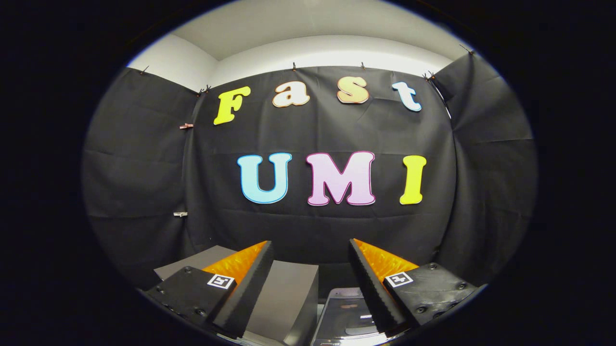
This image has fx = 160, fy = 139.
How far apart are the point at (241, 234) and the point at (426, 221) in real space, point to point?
Roughly 45.8 inches.

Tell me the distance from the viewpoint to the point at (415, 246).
Roughly 29.8 inches.

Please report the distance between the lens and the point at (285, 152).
Roughly 34.0 inches.

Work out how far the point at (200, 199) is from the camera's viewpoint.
Roughly 35.3 inches.

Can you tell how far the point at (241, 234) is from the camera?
Roughly 34.5 inches.

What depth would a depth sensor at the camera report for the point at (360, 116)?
Roughly 32.2 inches.

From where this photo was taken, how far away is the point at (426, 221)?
Roughly 29.8 inches.

